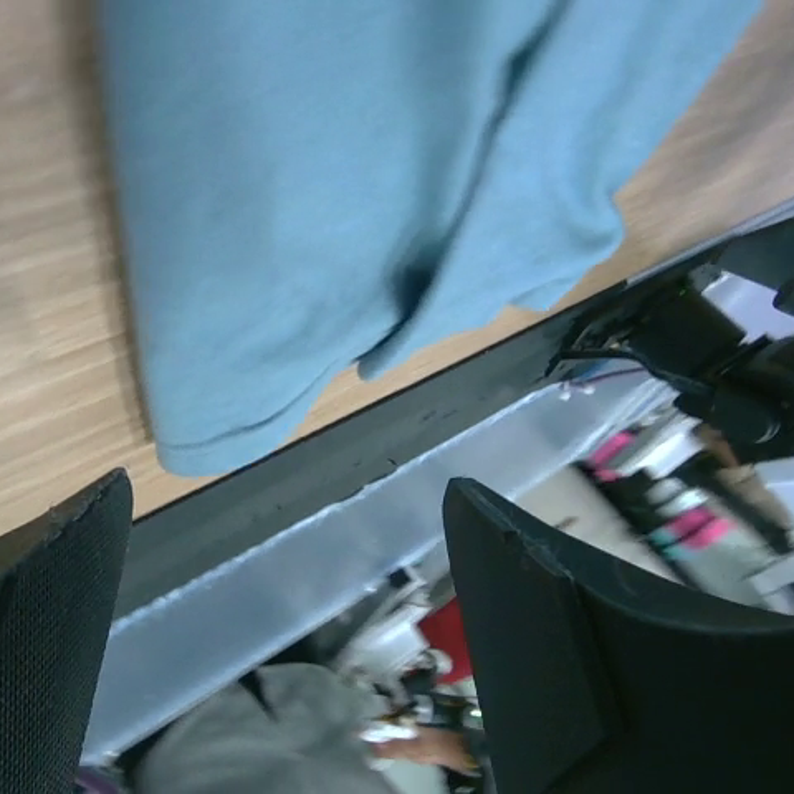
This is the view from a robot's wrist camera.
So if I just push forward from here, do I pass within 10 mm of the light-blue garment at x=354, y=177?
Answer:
No.
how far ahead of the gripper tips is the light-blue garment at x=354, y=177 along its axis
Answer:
The light-blue garment at x=354, y=177 is 77 mm ahead.
